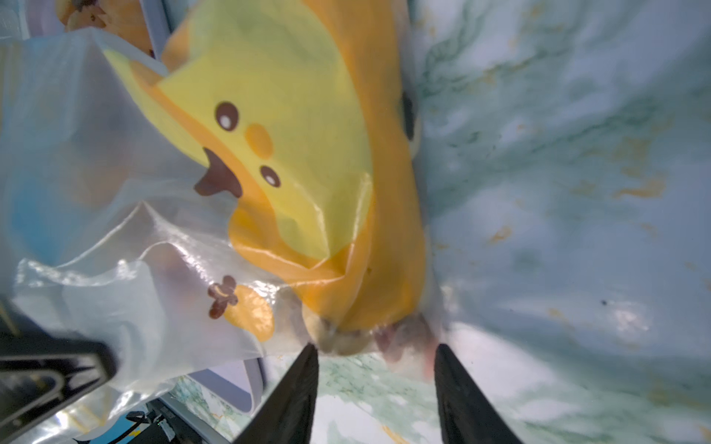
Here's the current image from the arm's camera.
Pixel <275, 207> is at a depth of 77 millimetres.
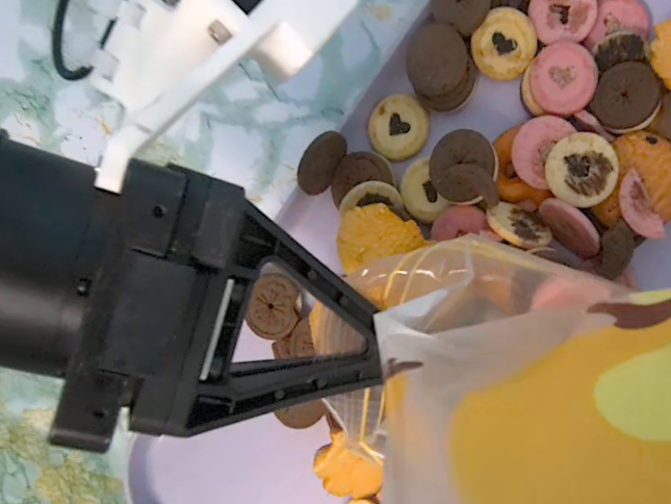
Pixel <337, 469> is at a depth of 313 millimetres.
